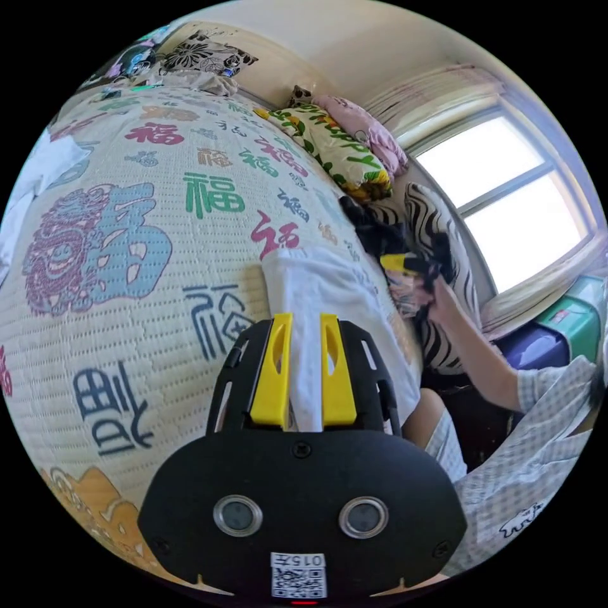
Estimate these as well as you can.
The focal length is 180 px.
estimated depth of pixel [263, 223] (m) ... 0.273
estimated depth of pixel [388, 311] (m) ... 0.543
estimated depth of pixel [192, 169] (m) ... 0.210
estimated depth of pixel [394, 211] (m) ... 0.960
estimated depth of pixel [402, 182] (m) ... 1.053
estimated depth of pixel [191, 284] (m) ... 0.164
